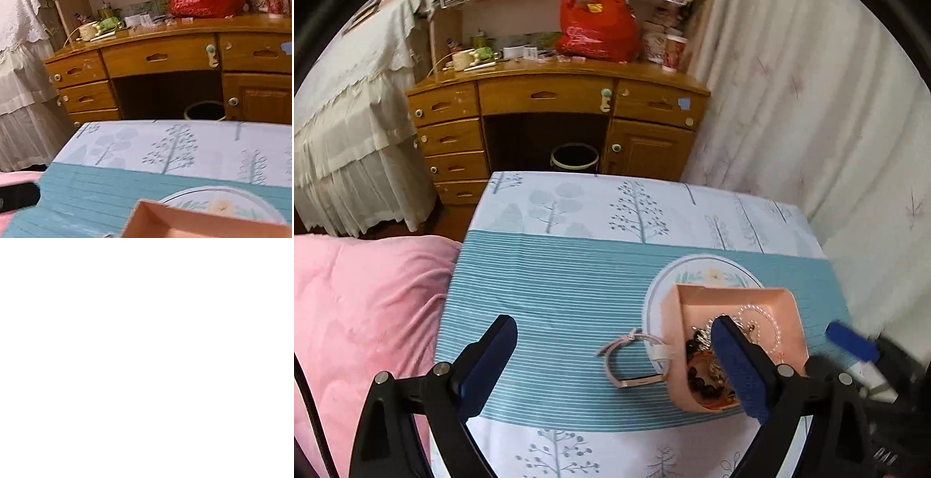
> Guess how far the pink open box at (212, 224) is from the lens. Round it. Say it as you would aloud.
Twenty-three centimetres
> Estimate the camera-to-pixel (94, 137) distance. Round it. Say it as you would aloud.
Forty-nine centimetres
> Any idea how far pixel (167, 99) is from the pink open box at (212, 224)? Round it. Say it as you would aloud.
One hundred twenty-two centimetres
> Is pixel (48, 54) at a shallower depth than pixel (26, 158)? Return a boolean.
True
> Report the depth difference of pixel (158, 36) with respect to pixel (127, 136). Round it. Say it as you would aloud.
Forty-five centimetres
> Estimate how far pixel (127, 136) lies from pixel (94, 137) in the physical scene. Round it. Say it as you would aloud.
Eight centimetres
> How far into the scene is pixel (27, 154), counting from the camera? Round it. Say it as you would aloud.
One hundred forty-seven centimetres
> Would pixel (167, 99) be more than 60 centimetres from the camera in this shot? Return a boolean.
True
